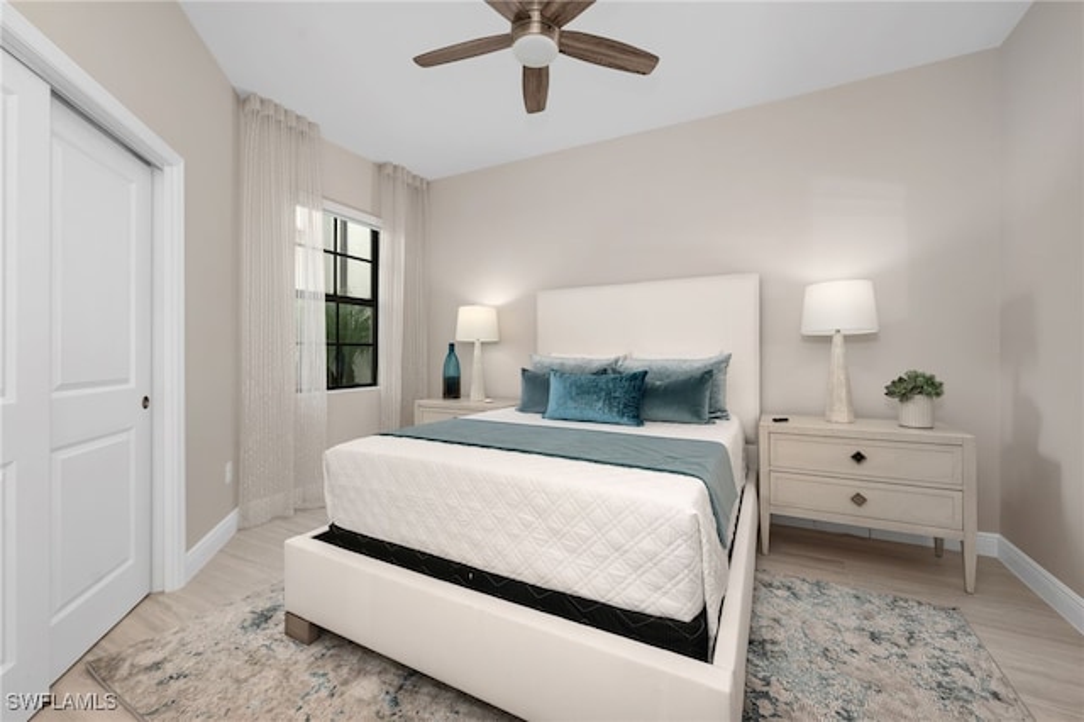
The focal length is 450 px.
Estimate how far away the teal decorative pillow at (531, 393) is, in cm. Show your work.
Edge pixels: (533, 369), (533, 413)
Physical size ≈ 28.9 cm
Size in the image = 413 - 369 = 44 px
Depth = focal length · physical size / size in the image = 450 · 28.9 / 44 = 295.6 cm
